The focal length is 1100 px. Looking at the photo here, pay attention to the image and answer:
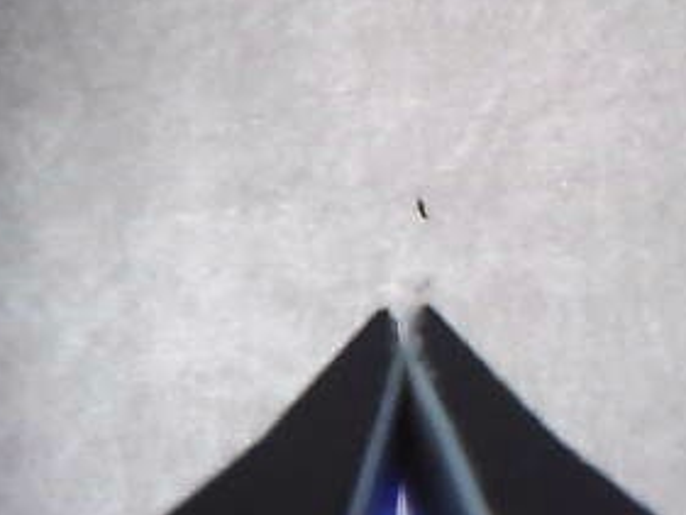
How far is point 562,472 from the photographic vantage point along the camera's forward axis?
0.305 ft

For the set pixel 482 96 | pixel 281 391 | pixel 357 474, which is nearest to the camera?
pixel 357 474

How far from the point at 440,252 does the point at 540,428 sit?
22.0 cm

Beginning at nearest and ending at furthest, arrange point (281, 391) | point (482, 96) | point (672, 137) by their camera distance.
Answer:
point (672, 137)
point (482, 96)
point (281, 391)

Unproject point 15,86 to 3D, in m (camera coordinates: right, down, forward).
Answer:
(-0.111, -0.058, 0.378)

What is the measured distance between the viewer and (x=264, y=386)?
13.65 inches

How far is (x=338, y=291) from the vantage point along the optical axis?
33.4 centimetres

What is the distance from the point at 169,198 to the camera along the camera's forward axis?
356mm

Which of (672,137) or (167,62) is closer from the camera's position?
(672,137)

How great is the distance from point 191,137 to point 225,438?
94mm

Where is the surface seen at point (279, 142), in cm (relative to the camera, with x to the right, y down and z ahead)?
(-2.0, -3.5, 33.9)

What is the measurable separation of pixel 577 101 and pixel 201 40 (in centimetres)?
12.3

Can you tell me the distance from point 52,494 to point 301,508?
12.30 inches

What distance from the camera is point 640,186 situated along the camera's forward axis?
29.5 centimetres

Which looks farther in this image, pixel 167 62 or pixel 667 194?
pixel 167 62

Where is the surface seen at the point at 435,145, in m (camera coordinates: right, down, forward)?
(0.027, -0.033, 0.318)

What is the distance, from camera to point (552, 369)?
1.014 feet

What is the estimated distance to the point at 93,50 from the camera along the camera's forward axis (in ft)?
1.196

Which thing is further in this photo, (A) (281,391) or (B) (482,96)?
(A) (281,391)

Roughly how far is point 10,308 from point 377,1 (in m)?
0.165

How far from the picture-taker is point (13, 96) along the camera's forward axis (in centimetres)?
37.9

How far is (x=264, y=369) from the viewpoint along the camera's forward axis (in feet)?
1.136

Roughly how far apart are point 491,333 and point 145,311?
0.379 feet
